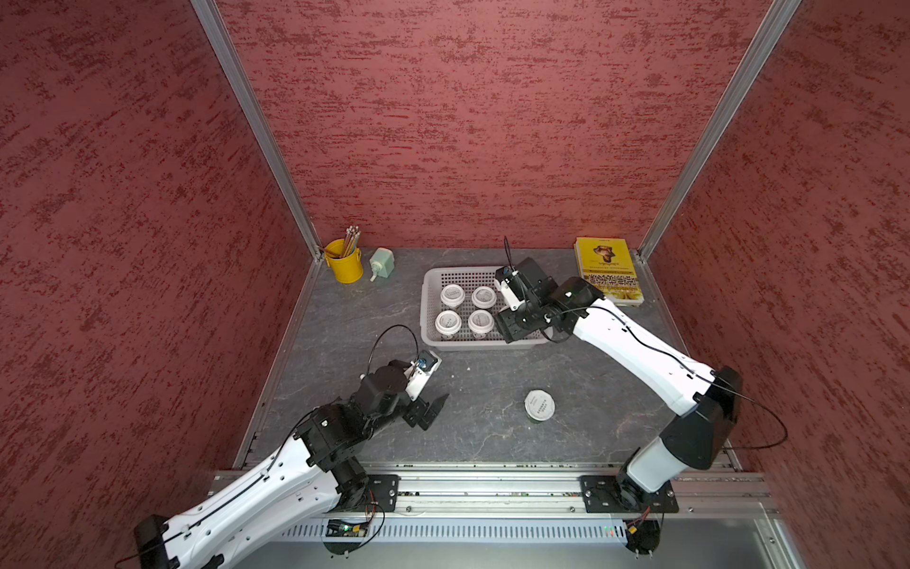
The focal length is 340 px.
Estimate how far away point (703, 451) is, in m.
0.44
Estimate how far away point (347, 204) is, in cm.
112.0
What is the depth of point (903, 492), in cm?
53.1
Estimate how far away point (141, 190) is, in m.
0.59
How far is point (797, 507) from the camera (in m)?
0.70
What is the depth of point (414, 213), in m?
1.15
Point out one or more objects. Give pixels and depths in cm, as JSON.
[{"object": "yellow pencil cup", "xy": [347, 268], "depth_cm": 110.1}, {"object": "yogurt cup bottom right green", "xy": [539, 404], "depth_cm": 82.3}, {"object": "aluminium base rail", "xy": [459, 490], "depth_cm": 76.8}, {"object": "pencils bunch", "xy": [351, 236], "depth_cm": 104.2}]
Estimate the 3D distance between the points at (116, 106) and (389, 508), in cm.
88.2
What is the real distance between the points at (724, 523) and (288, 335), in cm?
122.9
